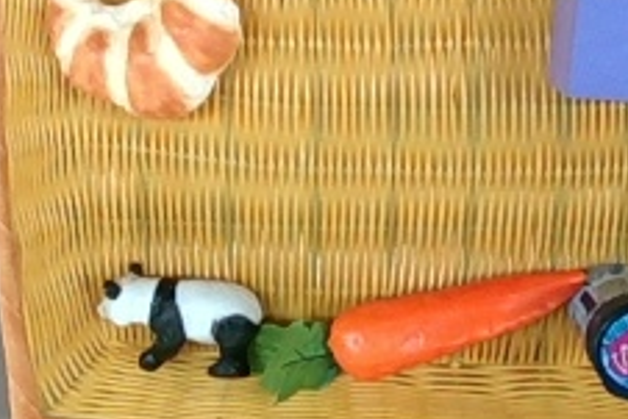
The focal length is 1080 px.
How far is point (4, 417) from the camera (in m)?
0.636
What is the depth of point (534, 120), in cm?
58.9
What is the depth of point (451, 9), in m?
0.583
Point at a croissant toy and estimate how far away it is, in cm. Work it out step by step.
Location: (151, 54)
Endpoints: (60, 63), (237, 15)
Span in the image = √((237 − 60)² + (63 − 15)²) = 183 px
Actual span ≈ 9.6 cm
Depth = focal length × actual span ÷ span in the image = 1080 × 9.6 ÷ 183 = 56.7 cm
